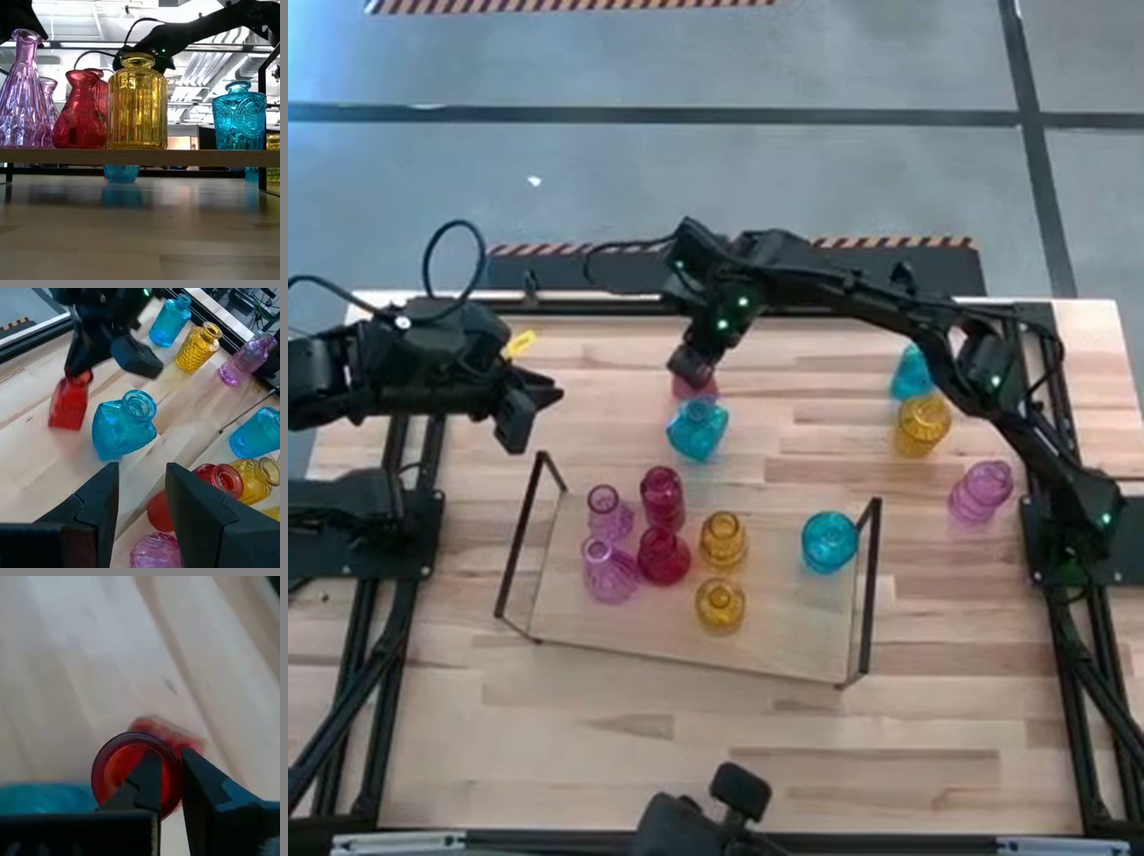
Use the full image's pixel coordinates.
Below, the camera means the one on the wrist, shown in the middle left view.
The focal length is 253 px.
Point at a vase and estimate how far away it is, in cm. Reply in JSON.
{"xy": [67, 405], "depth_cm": 35.4}
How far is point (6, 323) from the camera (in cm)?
156.1
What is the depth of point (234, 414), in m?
0.565
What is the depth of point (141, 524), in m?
0.364
